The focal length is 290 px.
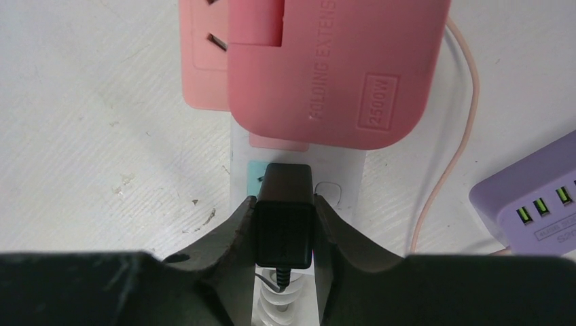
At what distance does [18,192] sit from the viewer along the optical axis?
9.01 inches

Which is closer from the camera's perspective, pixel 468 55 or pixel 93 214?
pixel 468 55

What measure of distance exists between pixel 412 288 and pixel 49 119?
10.05 inches

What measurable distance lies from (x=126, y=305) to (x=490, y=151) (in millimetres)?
215

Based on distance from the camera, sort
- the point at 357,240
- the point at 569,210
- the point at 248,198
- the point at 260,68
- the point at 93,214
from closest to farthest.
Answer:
the point at 357,240, the point at 260,68, the point at 248,198, the point at 569,210, the point at 93,214

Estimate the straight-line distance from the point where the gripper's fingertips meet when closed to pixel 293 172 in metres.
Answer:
0.016

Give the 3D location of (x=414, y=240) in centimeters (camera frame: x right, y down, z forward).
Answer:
(9.2, 5.8, 21.1)

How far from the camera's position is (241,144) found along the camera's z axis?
0.579ft

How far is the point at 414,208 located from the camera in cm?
20.4

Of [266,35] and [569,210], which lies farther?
[569,210]

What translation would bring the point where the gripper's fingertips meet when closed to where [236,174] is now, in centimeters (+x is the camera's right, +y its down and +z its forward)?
(-3.1, -0.9, 3.5)

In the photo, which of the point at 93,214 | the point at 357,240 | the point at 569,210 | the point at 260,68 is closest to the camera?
the point at 357,240

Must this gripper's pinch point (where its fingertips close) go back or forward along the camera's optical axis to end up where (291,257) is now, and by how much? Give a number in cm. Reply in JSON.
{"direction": "back", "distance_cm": 2.2}

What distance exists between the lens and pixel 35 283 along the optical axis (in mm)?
32

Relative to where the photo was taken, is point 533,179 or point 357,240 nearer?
point 357,240

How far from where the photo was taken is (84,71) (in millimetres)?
193

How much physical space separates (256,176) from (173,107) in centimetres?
7.4

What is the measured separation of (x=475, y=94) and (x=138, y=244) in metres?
0.263

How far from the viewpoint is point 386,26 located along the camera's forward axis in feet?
0.317

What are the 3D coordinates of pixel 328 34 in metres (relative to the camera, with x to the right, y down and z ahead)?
(0.014, -0.043, 0.101)

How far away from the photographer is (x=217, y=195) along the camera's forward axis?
0.702ft

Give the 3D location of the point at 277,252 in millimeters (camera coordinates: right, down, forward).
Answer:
(-4, 40, 127)

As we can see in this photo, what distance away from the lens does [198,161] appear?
0.207 m

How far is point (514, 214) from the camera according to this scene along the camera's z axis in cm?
16.7

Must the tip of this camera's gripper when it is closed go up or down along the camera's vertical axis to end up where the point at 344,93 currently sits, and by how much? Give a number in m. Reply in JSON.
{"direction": "up", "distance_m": 0.042}

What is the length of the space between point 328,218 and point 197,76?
0.294ft

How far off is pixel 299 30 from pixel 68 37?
0.559 feet
